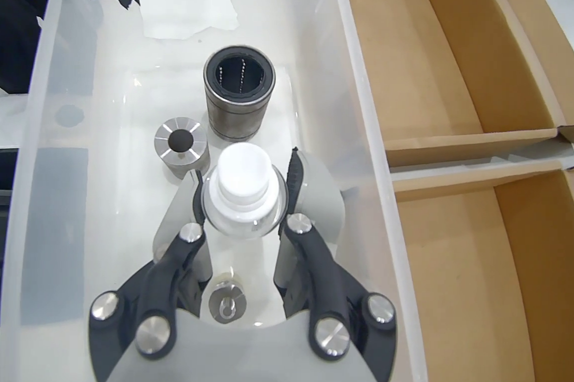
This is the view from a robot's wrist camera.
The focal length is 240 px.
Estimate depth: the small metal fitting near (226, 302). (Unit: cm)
15.0 centimetres

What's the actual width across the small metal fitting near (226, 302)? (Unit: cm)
2.4 centimetres

